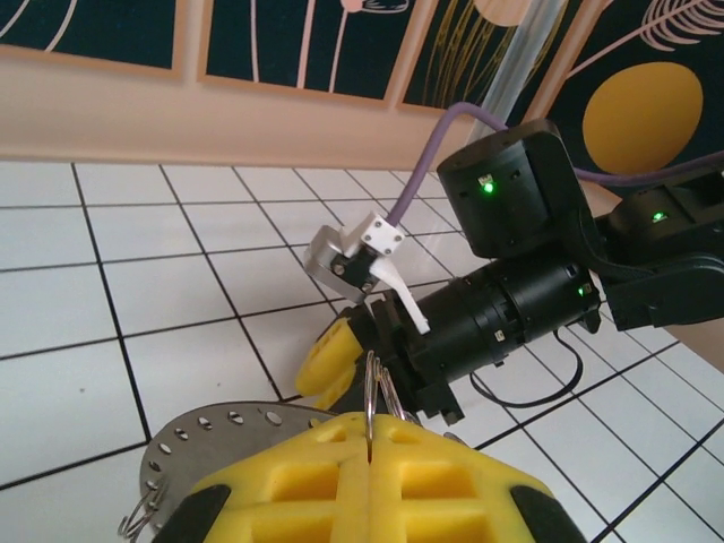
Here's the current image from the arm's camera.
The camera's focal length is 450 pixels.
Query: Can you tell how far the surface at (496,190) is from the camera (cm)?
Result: 24.2 centimeters
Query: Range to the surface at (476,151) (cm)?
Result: 25.4 centimeters
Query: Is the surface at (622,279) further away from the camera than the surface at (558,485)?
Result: No
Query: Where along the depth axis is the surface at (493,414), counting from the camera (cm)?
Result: 41.7 centimeters
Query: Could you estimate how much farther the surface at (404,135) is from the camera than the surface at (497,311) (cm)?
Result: 58.8 centimeters
